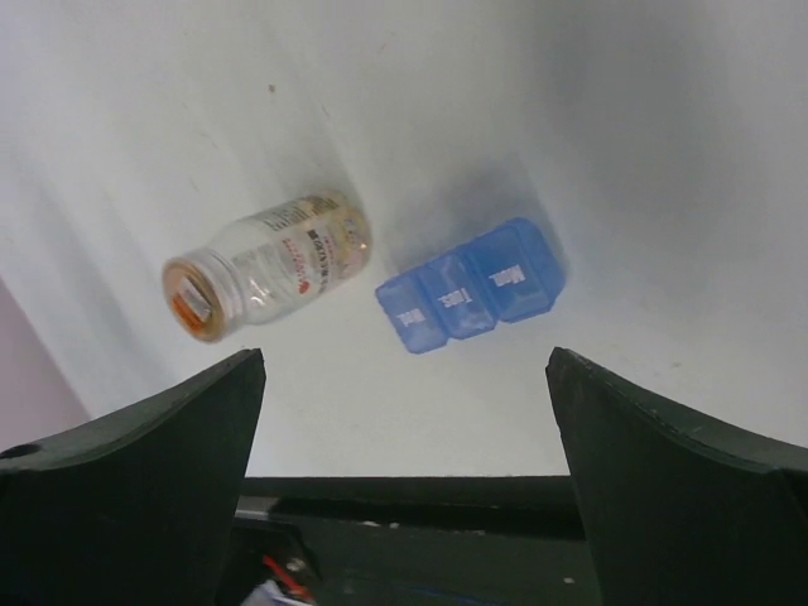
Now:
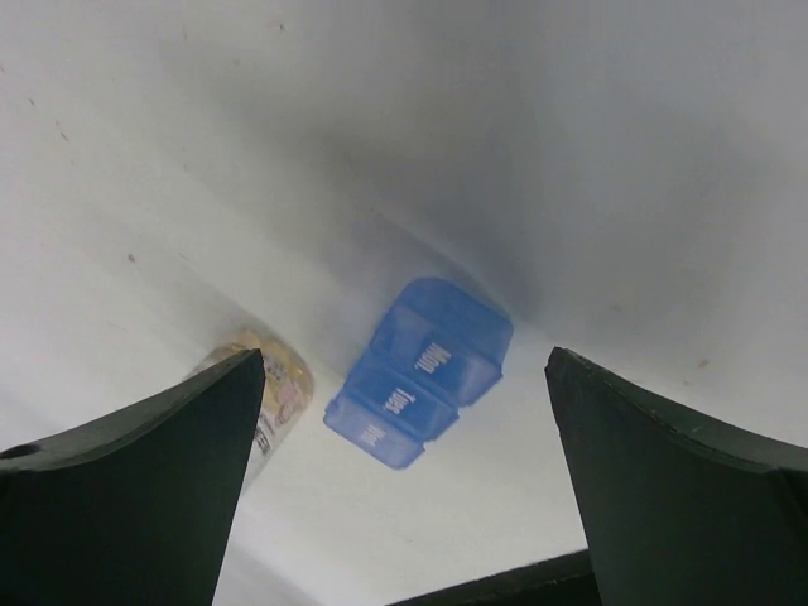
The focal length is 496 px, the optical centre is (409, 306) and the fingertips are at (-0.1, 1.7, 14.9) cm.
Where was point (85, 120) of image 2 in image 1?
out of view
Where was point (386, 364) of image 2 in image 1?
[467, 266]
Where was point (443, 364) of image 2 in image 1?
[513, 283]
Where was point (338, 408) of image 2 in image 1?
[397, 285]
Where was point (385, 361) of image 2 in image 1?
[467, 264]
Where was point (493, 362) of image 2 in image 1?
[548, 297]
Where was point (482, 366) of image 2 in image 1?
[540, 297]
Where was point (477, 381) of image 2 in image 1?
[527, 307]
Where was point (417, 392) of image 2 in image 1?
[474, 296]
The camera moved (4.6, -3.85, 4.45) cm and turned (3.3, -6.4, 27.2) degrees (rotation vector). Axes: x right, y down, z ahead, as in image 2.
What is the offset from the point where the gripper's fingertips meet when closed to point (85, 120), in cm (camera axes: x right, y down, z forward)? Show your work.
In image 1: out of view, so can't triangulate
Depth ≈ 18.6 cm
Right of the camera ≈ -12.4 cm
Down from the camera ≈ -7.1 cm
From the fingertips = (right, down, depth) - fingertips = (-12.4, -7.1, 18.6) - (-0.1, 1.7, 14.9) = (-12.3, -8.8, 3.7) cm
Would the fingertips close on that exact spot? no
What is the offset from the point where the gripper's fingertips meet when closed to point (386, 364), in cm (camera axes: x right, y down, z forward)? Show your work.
In image 1: (467, 266)
Lens distortion: small
Corrected for the turn = (467, 266) rotated by (-3.3, 6.4, -27.2) degrees = (503, 258)
Parallax in x = 503 - 386 = 117 px
Pixels from centre = 503 - 409 = 94 px
Depth = (focal length * move right - pixels from centre * move ahead) / parallax = (496 * 4.6 - 94 * 4.45) / 117 = (2281.6 - 418.3) / 117 = 1863.3 / 117 = 15.9 cm
Right of the camera = (x - centre x) * depth / focal length = (386 - 409) * 15.9 / 496 = -0.7 cm
Down from the camera = (y - centre y) * depth / focal length = (364 - 306) * 15.9 / 496 = 1.9 cm
From the fingertips = (right, down, depth) - fingertips = (-0.7, 1.9, 15.9) - (-0.1, 1.7, 14.9) = (-0.6, 0.2, 1.0) cm
Would the fingertips close on that exact spot? yes
